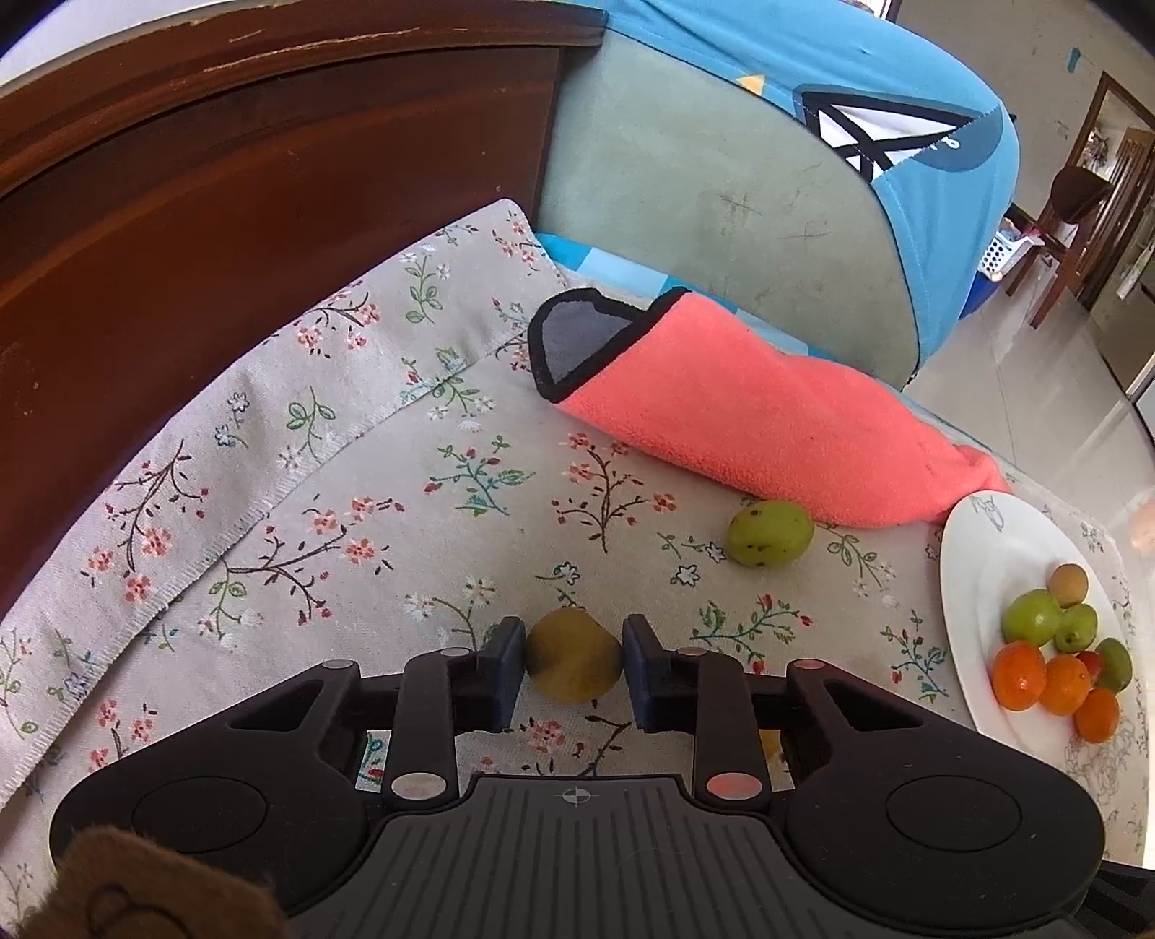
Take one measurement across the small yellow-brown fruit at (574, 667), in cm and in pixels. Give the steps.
True size: about 2.8 cm
Opposite edges: (574, 607), (574, 705)
Apparent size = 705 - 607 = 98 px
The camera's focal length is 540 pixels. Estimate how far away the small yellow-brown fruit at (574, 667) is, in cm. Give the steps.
Distance from the camera = focal length * true size / apparent size = 540 * 2.8 / 98 = 15.4 cm
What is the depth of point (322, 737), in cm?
6.8
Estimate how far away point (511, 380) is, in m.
0.259
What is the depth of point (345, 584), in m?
0.173
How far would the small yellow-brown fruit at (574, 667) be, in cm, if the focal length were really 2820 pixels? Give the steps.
Distance from the camera = focal length * true size / apparent size = 2820 * 2.8 / 98 = 80.6 cm
